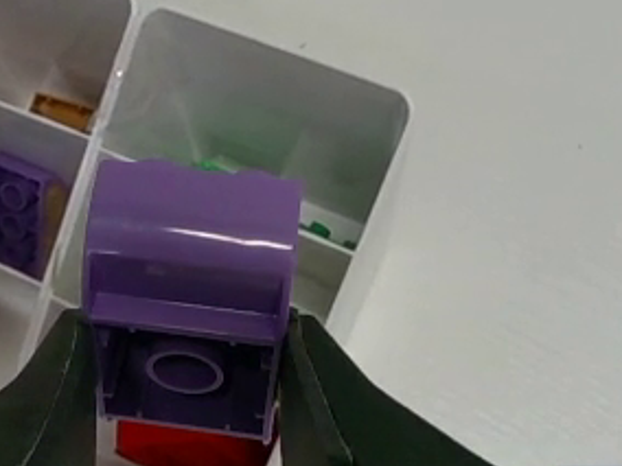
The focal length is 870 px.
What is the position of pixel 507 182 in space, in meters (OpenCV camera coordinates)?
(0.085, -0.023, 0.393)

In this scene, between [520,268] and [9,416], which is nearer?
[9,416]

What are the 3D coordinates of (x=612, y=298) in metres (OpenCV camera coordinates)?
(0.124, 0.027, 0.376)

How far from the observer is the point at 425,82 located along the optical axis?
41.0 cm

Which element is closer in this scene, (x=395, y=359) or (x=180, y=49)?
(x=180, y=49)

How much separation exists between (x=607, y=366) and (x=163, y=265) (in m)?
0.284

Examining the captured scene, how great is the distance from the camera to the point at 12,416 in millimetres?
90

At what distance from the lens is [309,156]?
0.341m

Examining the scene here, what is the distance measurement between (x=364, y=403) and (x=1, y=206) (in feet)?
0.975

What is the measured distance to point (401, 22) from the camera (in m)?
0.420

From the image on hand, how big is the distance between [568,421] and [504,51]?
169mm

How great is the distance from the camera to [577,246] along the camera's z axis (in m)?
0.384

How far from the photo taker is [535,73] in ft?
1.344

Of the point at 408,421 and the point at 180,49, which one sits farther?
the point at 180,49

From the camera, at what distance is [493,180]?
0.394 m

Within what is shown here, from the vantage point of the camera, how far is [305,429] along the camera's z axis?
9.3cm

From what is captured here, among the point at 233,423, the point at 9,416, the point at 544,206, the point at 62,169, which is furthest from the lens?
the point at 544,206

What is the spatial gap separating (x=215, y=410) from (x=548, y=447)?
245 millimetres

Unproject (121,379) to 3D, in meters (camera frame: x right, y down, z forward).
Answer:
(-0.024, 0.019, 0.108)

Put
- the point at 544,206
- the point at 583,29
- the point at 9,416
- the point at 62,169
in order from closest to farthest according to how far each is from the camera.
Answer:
the point at 9,416 < the point at 62,169 < the point at 544,206 < the point at 583,29

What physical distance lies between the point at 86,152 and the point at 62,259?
40mm

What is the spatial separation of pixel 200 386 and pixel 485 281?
255 mm

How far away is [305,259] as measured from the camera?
11.75 inches
